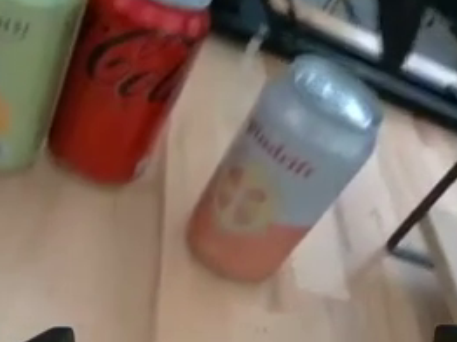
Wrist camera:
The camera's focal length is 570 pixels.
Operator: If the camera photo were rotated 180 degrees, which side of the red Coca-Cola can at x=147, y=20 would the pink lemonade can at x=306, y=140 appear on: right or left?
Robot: left
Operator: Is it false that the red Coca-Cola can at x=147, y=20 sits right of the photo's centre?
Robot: yes
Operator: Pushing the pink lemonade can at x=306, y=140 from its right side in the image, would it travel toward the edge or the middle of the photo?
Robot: the middle
